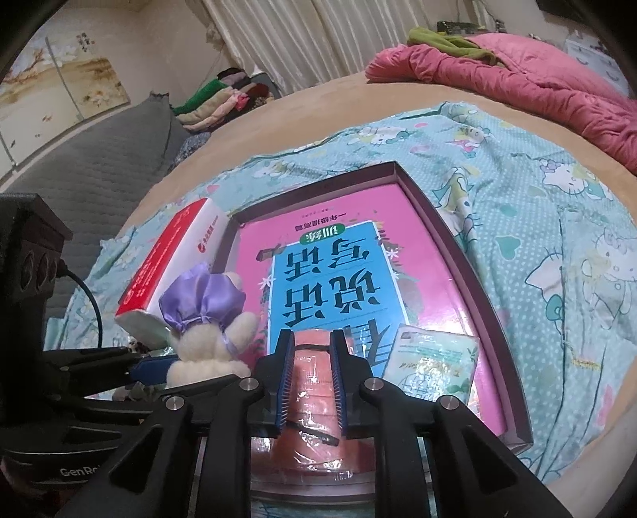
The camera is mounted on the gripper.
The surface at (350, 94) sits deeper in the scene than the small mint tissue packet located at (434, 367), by 65 centimetres.
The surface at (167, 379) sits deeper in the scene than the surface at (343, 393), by 5 centimetres.
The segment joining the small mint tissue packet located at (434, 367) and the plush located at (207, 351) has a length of 13 centimetres.
